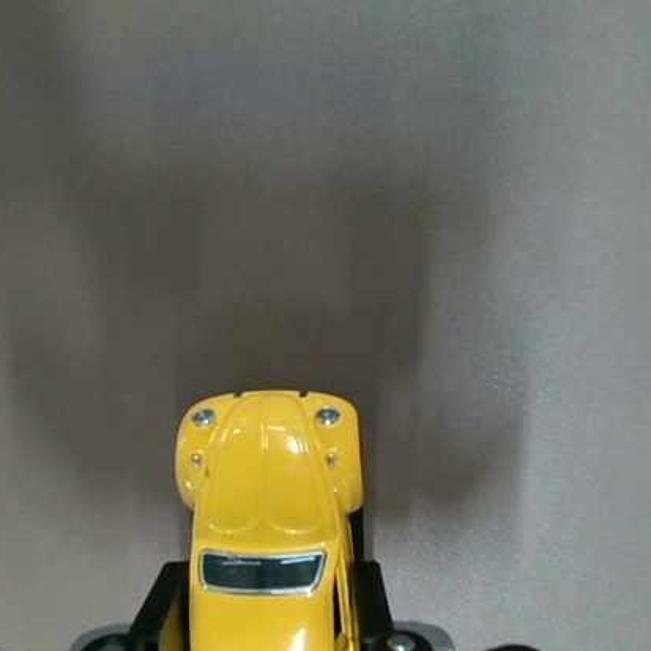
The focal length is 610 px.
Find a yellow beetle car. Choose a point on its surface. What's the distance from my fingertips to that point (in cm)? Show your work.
Where the fingertips would meet: pixel (272, 590), depth ~ 16.4 cm
Yellow beetle car: pixel (268, 461), depth ~ 13.6 cm
Ahead = object depth - fingertip depth = 13.6 - 16.4 = -2.8 cm
Right of the fingertips ~ 0.1 cm
Down from the fingertips ~ -3.9 cm
Straight-line distance = sqrt(ahead**2 + right**2 + down**2) = sqrt((-2.8)**2 + 0.1**2 + (-3.9)**2) = 4.8 cm
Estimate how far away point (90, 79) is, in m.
0.15
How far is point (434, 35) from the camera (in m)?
0.14
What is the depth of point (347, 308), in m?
0.16
